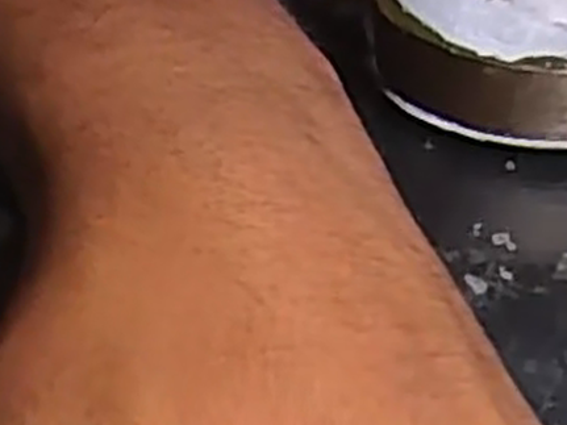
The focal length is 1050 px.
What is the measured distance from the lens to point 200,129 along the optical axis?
14.8 centimetres

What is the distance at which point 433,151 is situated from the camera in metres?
0.231

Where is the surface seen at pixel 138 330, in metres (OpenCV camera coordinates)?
(-0.018, 0.014, 0.131)

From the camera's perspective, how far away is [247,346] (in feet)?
0.421

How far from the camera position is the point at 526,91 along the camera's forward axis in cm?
20.7

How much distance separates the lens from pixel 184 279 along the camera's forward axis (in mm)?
135

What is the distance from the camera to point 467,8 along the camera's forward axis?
20.8 centimetres

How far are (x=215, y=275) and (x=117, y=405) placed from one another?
0.066 feet

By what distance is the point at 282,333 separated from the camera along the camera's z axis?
0.427ft

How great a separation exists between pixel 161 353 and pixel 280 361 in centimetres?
1.4

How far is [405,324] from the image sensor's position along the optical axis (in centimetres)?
14.1

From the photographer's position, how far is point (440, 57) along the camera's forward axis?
20.7 cm

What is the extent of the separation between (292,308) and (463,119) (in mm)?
100

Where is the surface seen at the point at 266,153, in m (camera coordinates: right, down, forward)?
(-0.002, -0.008, 0.147)

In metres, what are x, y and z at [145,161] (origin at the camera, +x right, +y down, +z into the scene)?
(-0.019, -0.007, 0.146)
